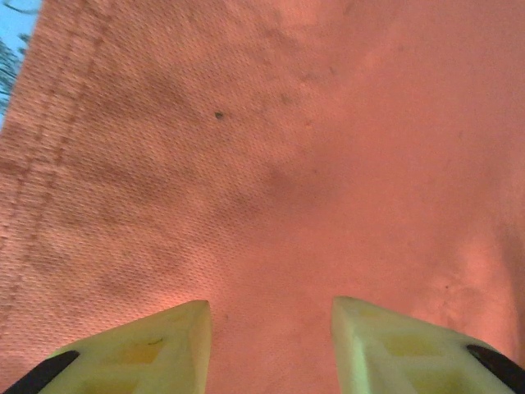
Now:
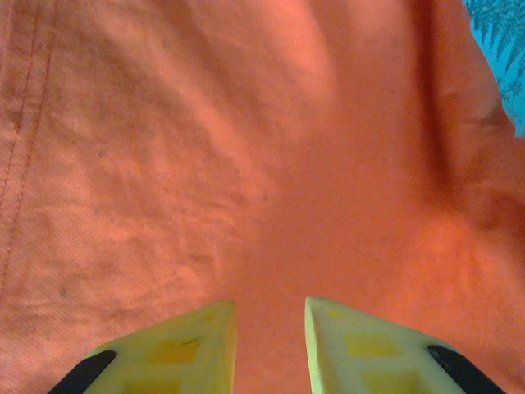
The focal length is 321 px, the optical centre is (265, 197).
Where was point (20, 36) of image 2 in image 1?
out of view
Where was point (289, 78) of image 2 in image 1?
out of view
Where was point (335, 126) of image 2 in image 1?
out of view
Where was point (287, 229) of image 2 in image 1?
[397, 81]
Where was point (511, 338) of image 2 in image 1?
out of view
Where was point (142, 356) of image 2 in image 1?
on the gripper
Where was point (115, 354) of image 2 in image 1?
on the gripper
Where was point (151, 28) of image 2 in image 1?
out of view
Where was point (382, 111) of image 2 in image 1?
out of view
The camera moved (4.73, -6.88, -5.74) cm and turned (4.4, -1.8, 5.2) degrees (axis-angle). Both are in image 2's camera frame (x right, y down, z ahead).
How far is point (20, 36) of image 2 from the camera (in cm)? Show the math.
Same point in image 1: out of view, so can't triangulate
Depth by eye ≈ 13.6 cm
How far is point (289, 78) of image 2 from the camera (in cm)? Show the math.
Same point in image 1: out of view, so can't triangulate
Depth by eye ≈ 19.6 cm
